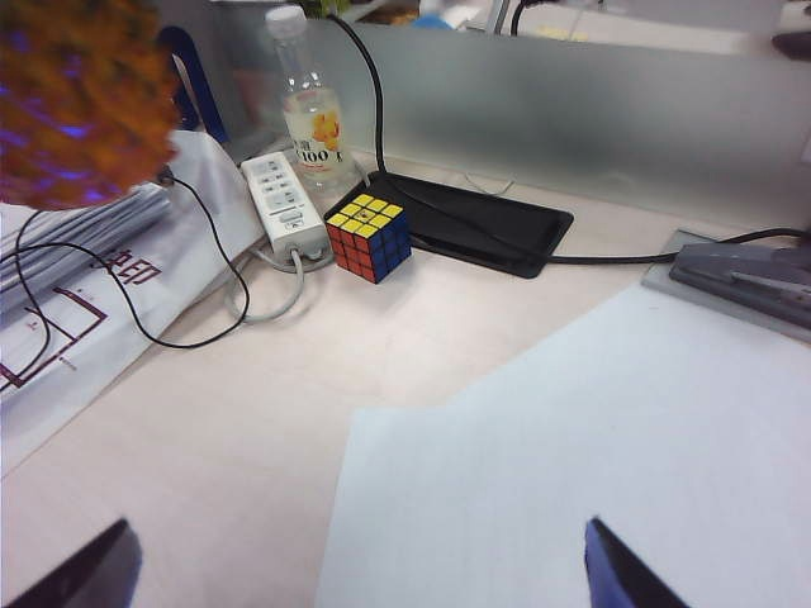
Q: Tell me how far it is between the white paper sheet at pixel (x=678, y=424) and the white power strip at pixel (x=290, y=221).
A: 40.6 cm
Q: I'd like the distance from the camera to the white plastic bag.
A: 53.6 cm
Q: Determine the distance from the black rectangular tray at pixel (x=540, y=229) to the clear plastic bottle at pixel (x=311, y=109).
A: 28.0 cm
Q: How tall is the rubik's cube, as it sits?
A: 5.8 cm
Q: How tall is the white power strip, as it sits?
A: 4.5 cm
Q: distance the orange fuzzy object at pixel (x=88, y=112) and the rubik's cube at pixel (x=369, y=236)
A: 32.7 cm
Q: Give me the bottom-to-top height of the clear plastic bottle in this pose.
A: 19.8 cm
